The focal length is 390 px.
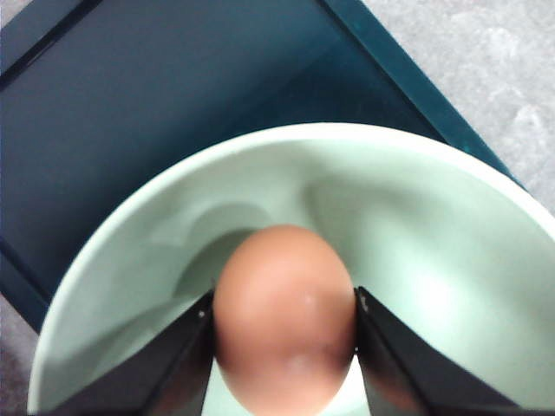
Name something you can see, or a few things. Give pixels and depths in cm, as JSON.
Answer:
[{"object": "bowl", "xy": [416, 225], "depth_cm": 12.1}, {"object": "pinkish-tan egg", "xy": [284, 315], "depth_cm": 9.5}]

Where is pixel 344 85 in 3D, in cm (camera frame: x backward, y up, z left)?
(-14.2, 4.4, -2.0)

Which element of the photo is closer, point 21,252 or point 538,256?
point 538,256

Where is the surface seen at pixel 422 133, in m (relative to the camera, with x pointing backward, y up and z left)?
(-0.142, 0.027, -0.048)

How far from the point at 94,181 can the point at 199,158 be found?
0.076m

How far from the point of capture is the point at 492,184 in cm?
8.5

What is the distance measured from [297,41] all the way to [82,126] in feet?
0.271

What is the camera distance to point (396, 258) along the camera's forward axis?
0.134 metres

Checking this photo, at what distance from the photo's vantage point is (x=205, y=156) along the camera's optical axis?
8.6cm

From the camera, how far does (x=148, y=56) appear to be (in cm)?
14.1

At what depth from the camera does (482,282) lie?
0.377 ft

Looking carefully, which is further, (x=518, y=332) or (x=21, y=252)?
(x=21, y=252)

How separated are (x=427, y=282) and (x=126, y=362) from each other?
0.093 meters

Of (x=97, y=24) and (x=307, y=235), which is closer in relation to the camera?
(x=307, y=235)

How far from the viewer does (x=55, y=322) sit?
3.50 inches

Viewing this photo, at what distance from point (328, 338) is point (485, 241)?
4.9 cm

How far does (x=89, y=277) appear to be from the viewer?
0.091 meters

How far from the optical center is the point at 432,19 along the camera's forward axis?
144 millimetres
